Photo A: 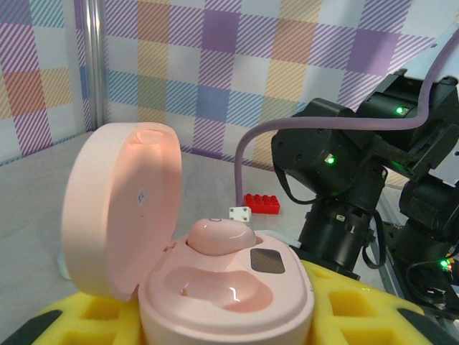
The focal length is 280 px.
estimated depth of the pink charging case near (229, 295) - 6.1 cm
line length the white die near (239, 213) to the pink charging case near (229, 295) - 21.9 cm
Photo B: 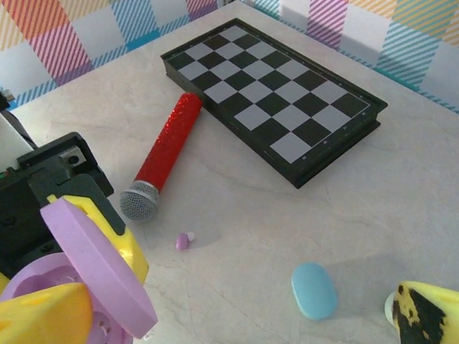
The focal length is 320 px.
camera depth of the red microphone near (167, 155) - 45.8 cm
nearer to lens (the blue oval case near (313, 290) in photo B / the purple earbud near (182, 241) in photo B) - the blue oval case
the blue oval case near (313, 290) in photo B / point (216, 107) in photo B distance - 30.9 cm
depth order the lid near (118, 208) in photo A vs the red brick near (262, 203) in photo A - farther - the red brick
